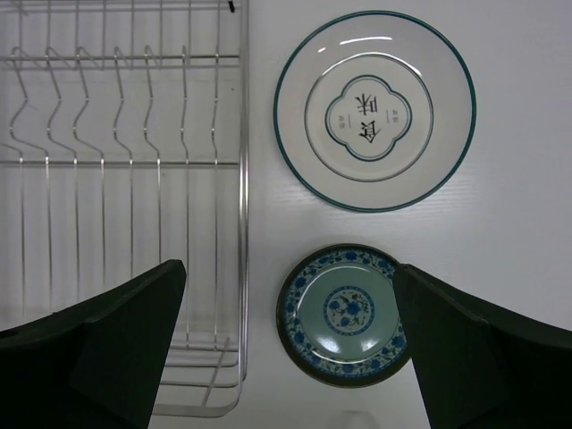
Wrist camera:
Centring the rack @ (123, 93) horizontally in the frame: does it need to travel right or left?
right
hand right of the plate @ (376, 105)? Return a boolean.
false
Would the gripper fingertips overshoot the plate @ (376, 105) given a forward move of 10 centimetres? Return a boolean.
false
